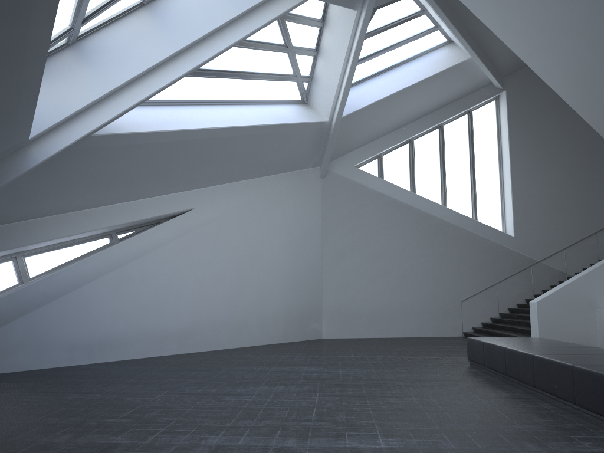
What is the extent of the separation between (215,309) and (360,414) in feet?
27.2

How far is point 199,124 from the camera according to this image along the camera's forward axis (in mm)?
12404

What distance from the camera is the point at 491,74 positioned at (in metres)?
19.4

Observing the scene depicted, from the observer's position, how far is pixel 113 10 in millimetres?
9200

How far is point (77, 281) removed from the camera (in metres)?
10.6

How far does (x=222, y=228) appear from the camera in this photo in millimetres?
14171

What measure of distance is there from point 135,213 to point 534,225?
15171 mm

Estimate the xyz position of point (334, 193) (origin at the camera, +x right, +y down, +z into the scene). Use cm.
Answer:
(114, -118, 1860)

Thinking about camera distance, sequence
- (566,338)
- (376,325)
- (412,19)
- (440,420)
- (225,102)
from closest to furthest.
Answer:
(440,420), (566,338), (225,102), (412,19), (376,325)

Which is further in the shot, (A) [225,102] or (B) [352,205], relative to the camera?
(B) [352,205]

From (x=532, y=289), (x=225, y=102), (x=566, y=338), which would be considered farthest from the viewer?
(x=532, y=289)

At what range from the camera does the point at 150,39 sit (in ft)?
32.0

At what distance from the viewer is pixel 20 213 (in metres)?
10.0

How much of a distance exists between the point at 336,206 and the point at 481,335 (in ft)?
21.2

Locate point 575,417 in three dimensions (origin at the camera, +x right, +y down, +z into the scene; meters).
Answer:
(3.05, 2.13, 5.82)

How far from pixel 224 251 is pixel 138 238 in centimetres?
275

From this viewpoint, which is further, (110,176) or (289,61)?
(289,61)

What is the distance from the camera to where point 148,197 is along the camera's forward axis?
12.5 meters

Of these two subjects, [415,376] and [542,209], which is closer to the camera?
[415,376]

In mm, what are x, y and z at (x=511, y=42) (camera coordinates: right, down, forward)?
(5204, -4560, 12982)

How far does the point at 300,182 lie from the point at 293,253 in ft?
7.97

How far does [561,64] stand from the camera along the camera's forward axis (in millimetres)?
12177

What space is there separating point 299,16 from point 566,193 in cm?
1328
